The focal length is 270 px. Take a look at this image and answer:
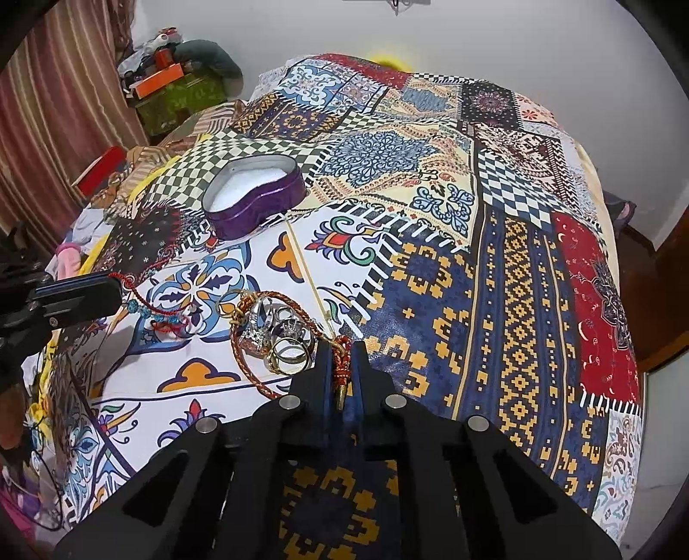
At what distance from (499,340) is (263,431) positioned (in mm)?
137

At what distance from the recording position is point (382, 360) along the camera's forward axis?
0.393 feet

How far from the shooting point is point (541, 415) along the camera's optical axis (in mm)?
98

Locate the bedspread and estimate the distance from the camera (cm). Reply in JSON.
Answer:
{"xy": [508, 302], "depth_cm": 15.3}

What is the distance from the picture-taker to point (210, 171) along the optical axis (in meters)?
0.30

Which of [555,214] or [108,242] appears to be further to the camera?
[108,242]

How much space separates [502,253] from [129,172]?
3.539 feet

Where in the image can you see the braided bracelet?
(343,365)

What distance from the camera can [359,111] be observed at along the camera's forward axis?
439mm

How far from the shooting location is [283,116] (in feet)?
1.37

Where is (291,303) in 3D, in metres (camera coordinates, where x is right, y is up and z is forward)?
(-0.024, -0.010, 0.141)

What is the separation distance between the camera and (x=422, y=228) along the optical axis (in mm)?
179

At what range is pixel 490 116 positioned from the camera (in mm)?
428

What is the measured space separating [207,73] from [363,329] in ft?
5.84

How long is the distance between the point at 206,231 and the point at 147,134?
5.822 feet

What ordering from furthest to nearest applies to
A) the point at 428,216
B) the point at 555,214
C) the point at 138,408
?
the point at 555,214
the point at 428,216
the point at 138,408

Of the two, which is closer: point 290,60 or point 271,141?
point 271,141

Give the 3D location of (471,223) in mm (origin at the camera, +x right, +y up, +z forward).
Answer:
(110, 50, 193)

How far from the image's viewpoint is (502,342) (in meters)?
0.13

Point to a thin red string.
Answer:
[142,299]
